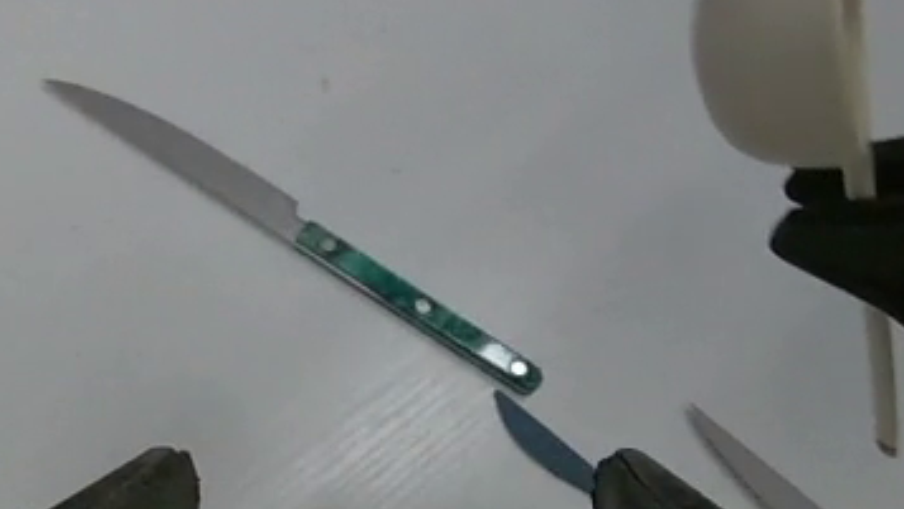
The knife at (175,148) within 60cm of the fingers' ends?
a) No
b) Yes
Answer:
b
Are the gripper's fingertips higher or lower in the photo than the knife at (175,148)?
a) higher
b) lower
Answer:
b
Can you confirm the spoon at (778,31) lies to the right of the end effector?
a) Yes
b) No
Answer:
a
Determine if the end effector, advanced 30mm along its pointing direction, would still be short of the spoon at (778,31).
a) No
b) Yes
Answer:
b
